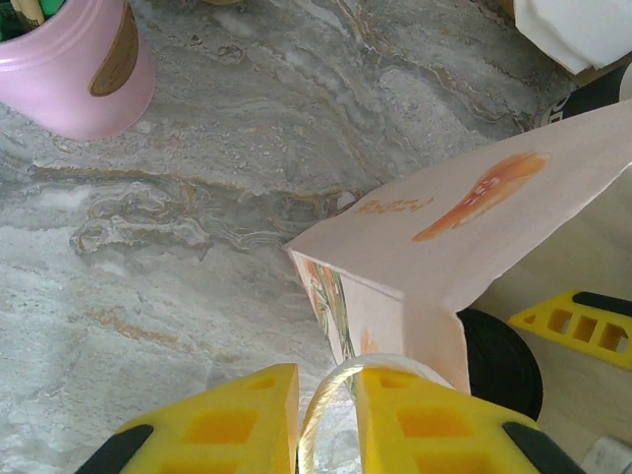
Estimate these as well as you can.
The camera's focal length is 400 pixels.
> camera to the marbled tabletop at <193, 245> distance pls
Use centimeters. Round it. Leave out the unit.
33
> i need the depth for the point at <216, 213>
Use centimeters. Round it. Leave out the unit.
33
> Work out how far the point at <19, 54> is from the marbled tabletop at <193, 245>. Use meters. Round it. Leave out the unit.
0.18
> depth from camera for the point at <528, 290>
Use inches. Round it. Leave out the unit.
11
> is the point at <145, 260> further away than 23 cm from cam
Yes
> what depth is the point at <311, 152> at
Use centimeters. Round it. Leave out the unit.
35
